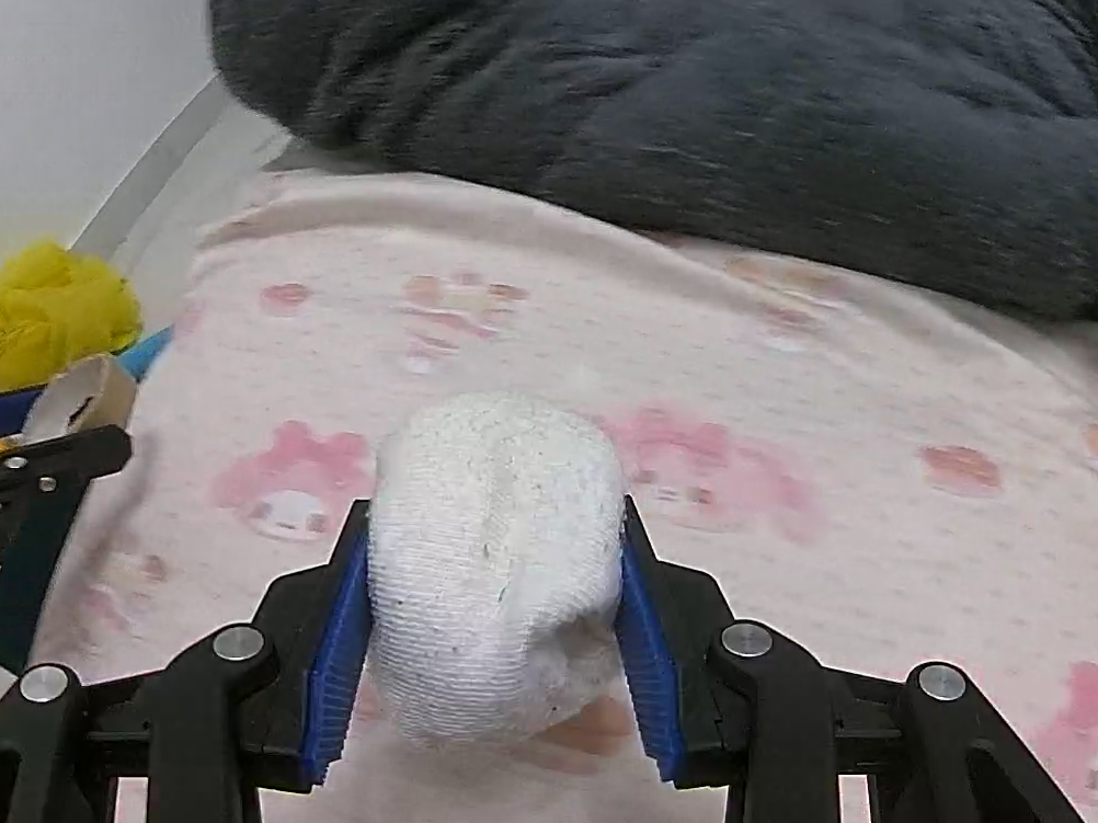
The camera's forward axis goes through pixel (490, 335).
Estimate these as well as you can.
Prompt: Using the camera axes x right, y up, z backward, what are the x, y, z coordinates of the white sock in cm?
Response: (0.1, -2.7, -10.8)

